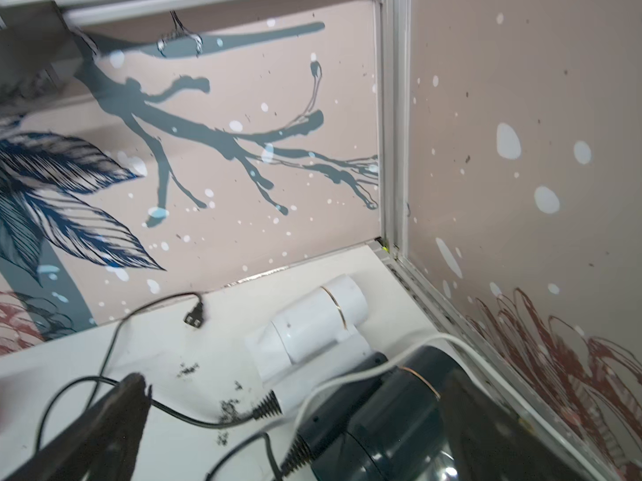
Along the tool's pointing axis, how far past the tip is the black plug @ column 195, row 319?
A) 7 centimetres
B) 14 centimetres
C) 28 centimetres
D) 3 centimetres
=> C) 28 centimetres
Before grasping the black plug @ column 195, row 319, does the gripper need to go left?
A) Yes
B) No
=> A) Yes
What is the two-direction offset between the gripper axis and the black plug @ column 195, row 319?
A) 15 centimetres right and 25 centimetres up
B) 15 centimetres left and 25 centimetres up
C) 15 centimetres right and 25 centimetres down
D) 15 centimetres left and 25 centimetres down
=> D) 15 centimetres left and 25 centimetres down
